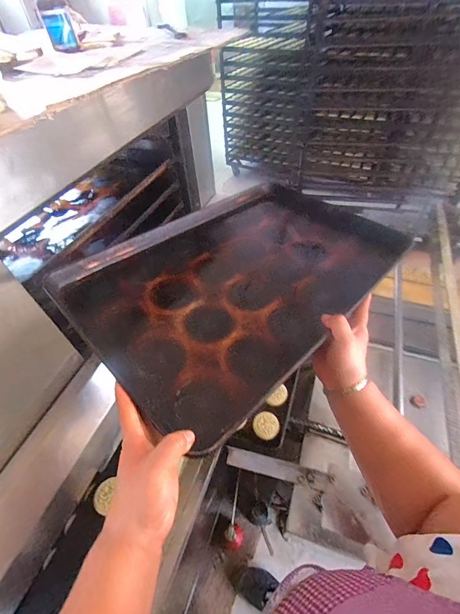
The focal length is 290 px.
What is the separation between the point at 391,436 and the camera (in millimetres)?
384

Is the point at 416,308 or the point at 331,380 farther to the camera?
the point at 416,308

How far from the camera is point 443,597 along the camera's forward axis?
0.713 feet

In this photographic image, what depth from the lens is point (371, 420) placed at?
394 mm

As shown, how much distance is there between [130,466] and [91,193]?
76.8 cm

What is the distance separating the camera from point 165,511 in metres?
0.288

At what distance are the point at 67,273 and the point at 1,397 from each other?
0.770ft

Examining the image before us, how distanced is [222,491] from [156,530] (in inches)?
41.82

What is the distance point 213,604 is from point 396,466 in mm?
1147

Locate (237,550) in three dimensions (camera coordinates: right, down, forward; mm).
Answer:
(32, 948, 1153)

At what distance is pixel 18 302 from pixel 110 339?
189 mm

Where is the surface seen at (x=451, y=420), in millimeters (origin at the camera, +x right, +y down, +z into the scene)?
(463, 236, 604)

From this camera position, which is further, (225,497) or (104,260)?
(225,497)

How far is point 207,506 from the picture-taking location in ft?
3.843

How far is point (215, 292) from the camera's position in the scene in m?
0.507

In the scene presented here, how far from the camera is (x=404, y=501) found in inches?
14.61

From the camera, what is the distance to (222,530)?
1.172 m

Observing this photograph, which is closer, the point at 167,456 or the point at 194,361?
the point at 167,456

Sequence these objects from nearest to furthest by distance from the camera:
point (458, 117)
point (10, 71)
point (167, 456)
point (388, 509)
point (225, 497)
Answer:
point (167, 456) → point (388, 509) → point (10, 71) → point (225, 497) → point (458, 117)

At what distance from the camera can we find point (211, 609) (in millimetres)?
1067

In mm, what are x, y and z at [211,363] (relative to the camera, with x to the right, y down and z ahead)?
(-25, 79, 412)

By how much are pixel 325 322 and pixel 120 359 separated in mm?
295

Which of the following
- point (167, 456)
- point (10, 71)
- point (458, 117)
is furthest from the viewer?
point (458, 117)
